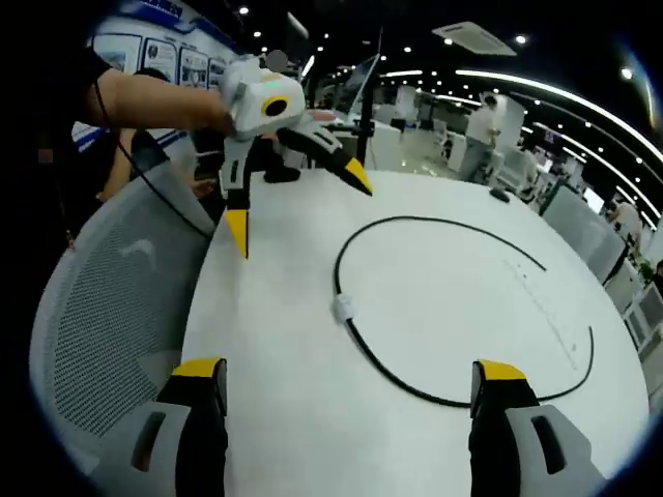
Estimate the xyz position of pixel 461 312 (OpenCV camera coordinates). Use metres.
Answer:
(0.171, 0.078, 0.265)

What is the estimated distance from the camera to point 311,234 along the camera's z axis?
39.8 cm

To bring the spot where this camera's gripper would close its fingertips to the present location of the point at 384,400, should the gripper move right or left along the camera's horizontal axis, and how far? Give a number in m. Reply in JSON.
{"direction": "right", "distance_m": 0.040}

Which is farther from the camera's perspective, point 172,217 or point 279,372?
point 172,217

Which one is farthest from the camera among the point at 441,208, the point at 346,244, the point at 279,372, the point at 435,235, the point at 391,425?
the point at 441,208

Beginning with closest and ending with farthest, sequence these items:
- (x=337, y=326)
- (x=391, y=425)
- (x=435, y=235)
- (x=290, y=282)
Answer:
1. (x=391, y=425)
2. (x=337, y=326)
3. (x=290, y=282)
4. (x=435, y=235)

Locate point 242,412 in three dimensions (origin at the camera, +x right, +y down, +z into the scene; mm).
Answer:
(-92, 149, 155)

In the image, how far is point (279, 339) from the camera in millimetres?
228

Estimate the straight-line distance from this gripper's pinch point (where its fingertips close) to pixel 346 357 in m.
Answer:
0.10

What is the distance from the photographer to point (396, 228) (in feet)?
1.42

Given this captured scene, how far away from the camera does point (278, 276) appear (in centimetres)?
30.7

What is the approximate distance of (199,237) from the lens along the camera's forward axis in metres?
0.37

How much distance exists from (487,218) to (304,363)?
0.60 metres

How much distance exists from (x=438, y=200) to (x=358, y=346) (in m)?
0.52

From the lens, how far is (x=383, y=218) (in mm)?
462

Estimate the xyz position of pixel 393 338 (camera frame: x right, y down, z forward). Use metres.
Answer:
(0.062, 0.094, 0.236)

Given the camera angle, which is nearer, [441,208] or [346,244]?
[346,244]

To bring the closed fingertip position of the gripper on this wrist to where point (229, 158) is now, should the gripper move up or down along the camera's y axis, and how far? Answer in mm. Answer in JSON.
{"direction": "up", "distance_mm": 165}

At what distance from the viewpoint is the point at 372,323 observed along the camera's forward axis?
25.2 centimetres

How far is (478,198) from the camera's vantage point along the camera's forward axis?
2.151 ft

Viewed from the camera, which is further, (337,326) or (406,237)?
(406,237)

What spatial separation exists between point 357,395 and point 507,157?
10.693ft

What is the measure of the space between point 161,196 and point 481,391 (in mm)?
462

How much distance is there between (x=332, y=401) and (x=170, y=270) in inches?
11.67

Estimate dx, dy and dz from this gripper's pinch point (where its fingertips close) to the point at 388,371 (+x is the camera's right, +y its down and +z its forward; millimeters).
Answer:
(47, 57, 75)

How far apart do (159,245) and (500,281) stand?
581 mm

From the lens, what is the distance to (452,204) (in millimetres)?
567
